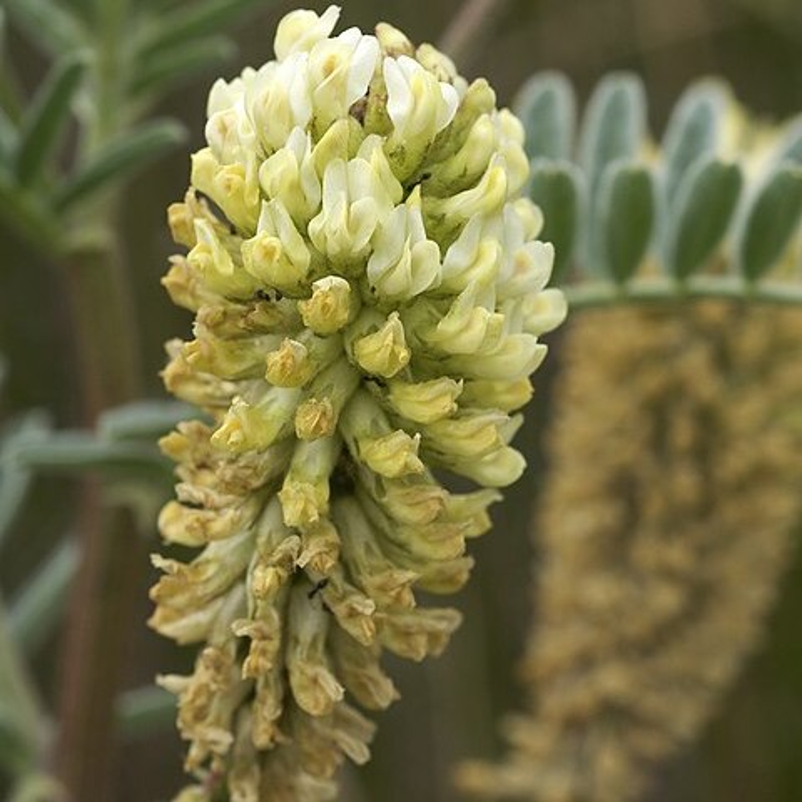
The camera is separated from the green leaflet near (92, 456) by 26.8 cm.
